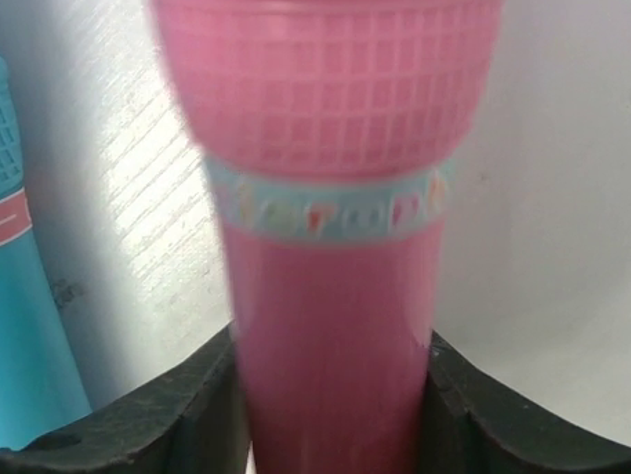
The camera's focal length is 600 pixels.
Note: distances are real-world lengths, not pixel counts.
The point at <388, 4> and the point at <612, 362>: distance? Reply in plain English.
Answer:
I'd say 11.1cm.
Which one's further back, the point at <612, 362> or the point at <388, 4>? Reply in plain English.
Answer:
The point at <612, 362>, I'd say.
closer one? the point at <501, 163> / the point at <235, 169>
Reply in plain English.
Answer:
The point at <235, 169> is nearer.
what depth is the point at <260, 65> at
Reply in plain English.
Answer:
8.6cm from the camera.
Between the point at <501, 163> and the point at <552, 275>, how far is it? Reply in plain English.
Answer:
Straight line: 3.0cm.
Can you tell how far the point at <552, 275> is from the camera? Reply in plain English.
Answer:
Estimated at 14.1cm.
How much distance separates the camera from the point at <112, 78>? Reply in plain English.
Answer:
Estimated at 13.8cm.
